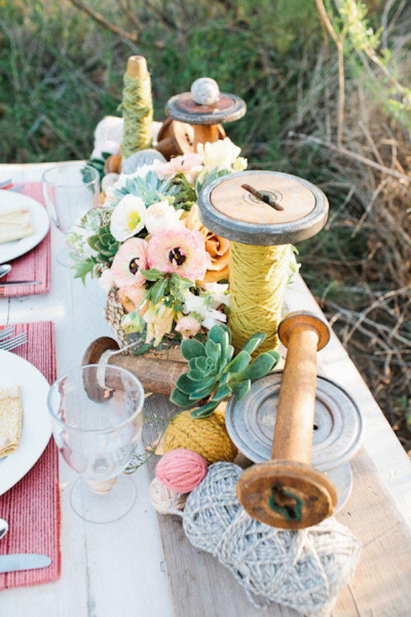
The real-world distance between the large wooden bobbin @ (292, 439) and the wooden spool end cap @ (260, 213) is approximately 22.6 centimetres.
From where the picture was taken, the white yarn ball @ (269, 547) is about 77.2 centimetres away.
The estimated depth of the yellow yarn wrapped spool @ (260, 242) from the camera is 84.1 centimetres.
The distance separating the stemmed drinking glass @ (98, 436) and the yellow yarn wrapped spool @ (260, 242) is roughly 23.8 centimetres.
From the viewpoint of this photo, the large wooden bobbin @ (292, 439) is 77.7 centimetres away.
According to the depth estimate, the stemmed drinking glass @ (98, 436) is 80.9 centimetres from the camera.
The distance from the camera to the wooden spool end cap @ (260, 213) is 86.3 centimetres.
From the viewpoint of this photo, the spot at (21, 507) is 85.5 centimetres away.
